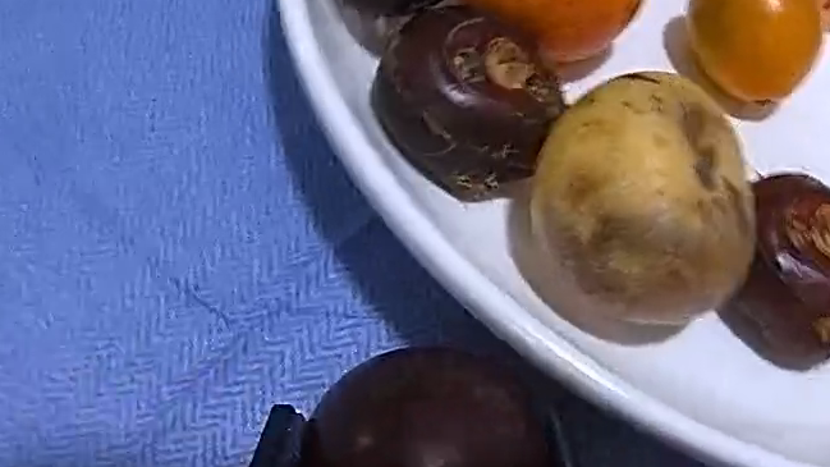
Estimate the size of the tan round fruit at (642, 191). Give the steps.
Physical span ~ 4.4 cm
Opposite edges: (642, 73), (642, 324)
Span in pixels = 324 - 73 = 251 px
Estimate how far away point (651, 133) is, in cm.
12.8
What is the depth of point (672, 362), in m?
0.15
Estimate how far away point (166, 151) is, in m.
0.17
